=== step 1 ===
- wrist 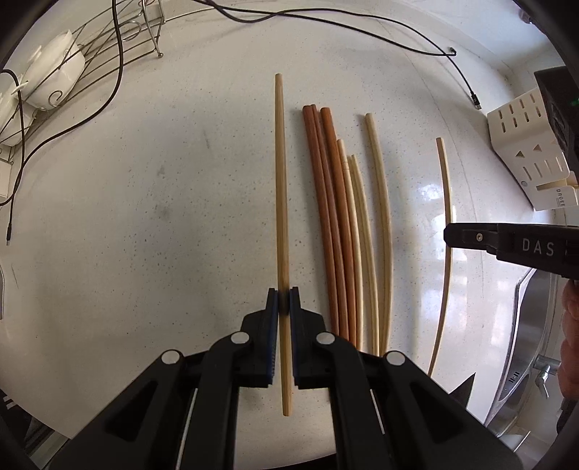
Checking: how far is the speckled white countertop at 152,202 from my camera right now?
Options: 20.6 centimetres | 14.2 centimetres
14.2 centimetres
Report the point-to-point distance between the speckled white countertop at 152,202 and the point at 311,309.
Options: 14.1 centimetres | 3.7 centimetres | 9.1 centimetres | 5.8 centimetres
14.1 centimetres
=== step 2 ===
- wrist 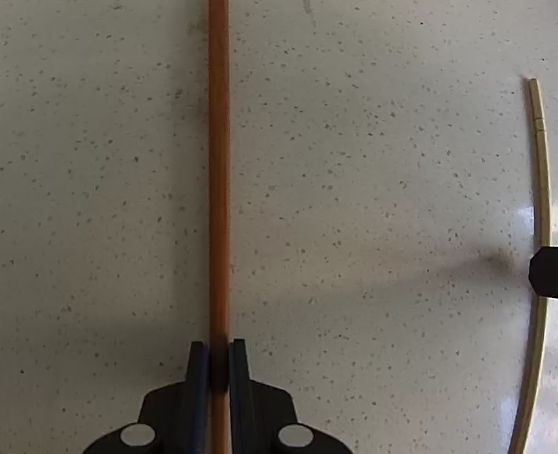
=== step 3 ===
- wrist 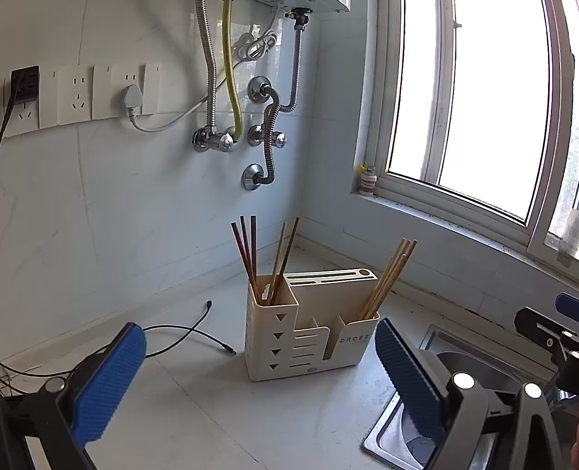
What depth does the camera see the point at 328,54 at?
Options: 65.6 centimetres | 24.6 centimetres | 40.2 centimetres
65.6 centimetres
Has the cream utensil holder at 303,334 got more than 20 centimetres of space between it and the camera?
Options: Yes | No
Yes
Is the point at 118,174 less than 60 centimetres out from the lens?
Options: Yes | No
Yes
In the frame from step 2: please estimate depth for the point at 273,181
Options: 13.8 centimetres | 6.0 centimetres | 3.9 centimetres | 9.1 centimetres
13.8 centimetres
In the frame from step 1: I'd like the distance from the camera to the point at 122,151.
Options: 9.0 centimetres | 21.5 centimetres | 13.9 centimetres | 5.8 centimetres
13.9 centimetres
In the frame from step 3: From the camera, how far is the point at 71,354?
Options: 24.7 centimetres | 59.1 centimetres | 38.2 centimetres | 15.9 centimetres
38.2 centimetres
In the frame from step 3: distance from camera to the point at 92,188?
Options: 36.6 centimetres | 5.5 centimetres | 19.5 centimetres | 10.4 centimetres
36.6 centimetres
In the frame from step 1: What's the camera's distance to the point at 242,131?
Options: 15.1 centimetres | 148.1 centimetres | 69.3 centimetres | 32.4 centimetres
15.1 centimetres
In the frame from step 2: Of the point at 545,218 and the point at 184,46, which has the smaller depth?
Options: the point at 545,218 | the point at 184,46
the point at 184,46
